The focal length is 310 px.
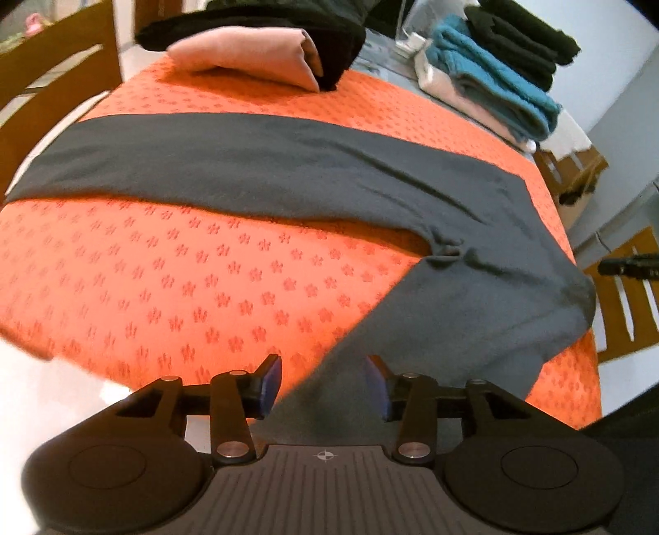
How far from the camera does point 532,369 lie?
10.15 inches

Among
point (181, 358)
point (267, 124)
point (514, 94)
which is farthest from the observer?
point (514, 94)

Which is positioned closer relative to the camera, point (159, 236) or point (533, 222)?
point (159, 236)

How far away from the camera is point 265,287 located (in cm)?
22.6

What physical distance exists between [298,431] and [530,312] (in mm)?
278

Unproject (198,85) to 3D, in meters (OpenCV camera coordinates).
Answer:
(-0.174, -0.276, 0.331)

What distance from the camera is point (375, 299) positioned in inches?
9.82

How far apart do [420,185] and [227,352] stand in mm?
274

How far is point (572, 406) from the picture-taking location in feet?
0.866

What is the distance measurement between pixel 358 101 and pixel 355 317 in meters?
0.358

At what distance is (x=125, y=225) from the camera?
213 mm

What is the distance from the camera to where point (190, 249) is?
221mm

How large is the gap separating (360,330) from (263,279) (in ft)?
0.268

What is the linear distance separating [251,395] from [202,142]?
26.2 centimetres

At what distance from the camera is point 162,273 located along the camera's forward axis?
8.08 inches

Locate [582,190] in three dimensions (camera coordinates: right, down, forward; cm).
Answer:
(89.3, -33.4, 75.5)

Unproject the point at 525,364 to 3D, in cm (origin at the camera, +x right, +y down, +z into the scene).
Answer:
(20.1, 7.9, 25.6)

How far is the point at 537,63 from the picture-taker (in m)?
0.398

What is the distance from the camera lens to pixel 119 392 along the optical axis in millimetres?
160

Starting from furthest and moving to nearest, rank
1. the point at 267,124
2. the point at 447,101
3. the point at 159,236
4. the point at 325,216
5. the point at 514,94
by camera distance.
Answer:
the point at 447,101 → the point at 514,94 → the point at 267,124 → the point at 325,216 → the point at 159,236

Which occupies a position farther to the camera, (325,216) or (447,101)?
(447,101)

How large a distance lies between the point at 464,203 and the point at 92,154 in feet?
1.379
